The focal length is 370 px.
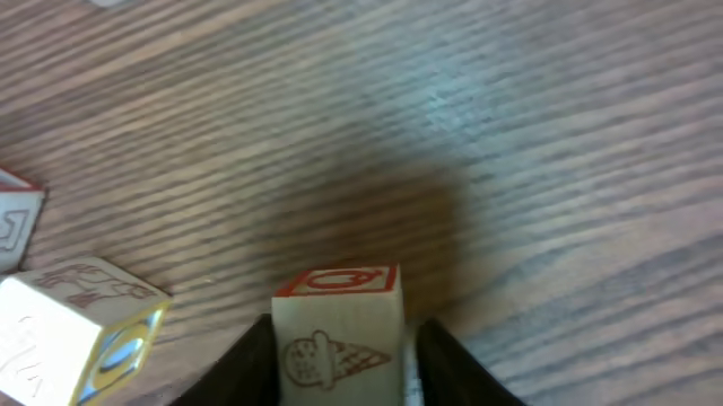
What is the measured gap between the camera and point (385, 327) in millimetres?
77

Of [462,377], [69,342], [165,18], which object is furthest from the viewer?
[165,18]

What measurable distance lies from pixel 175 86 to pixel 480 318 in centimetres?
12.0

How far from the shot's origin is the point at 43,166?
12.6 centimetres

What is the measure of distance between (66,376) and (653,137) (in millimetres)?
168

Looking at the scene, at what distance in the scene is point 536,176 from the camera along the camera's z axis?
10.4cm

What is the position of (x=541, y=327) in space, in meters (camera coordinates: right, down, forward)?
(0.053, 0.037, 0.106)

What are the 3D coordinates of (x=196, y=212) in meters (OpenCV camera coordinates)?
(-0.053, 0.004, 0.119)

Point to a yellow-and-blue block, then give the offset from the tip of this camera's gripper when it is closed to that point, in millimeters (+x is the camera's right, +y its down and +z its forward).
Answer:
(78, 327), offset (-70, -3, -3)

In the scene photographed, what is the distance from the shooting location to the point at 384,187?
11.0cm

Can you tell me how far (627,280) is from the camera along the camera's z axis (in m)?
0.102

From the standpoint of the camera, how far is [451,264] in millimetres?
109

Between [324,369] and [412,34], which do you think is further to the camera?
[412,34]

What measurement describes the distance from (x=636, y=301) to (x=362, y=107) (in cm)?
9.6

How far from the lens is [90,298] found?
0.101m

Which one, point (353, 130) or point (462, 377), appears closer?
point (462, 377)

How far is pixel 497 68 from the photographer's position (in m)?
0.105

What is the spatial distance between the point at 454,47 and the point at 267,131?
62mm
